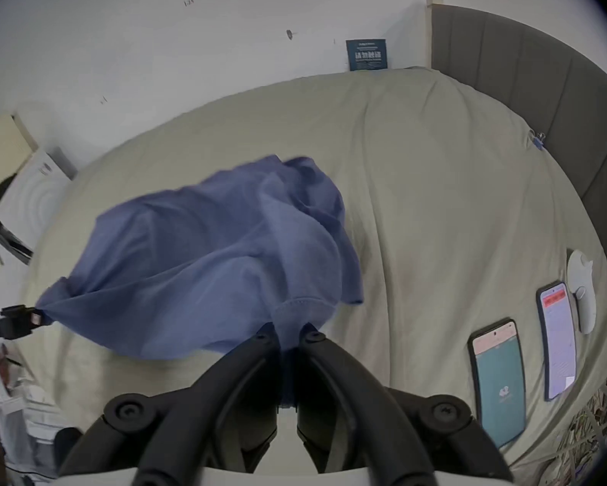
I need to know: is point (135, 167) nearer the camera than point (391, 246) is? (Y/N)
N

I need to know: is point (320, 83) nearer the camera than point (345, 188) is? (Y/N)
N

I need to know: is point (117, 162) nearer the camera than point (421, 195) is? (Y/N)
N

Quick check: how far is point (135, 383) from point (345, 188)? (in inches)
As the crow flies, point (135, 383) to point (345, 188) is 17.3 in.

